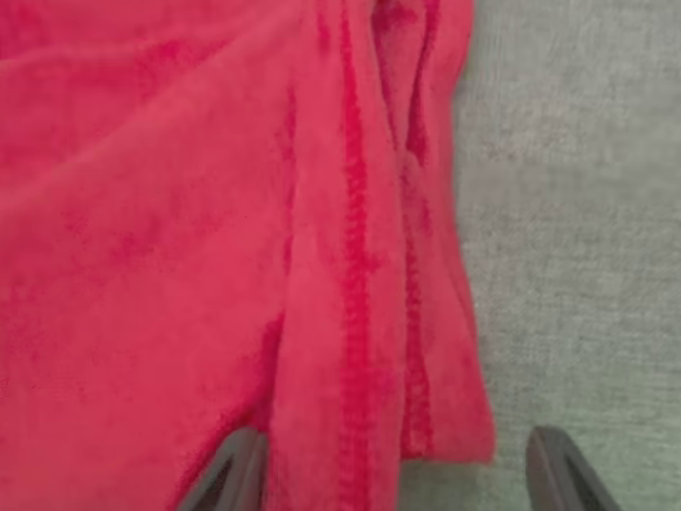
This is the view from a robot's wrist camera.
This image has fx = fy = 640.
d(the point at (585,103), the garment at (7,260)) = 0.126 metres
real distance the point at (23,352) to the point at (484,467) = 0.092 metres
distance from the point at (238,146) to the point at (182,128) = 0.012 metres
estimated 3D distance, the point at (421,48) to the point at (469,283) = 0.050 metres
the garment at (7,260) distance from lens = 0.128 metres
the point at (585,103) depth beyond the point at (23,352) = 0.022 metres
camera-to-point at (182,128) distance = 0.132 metres
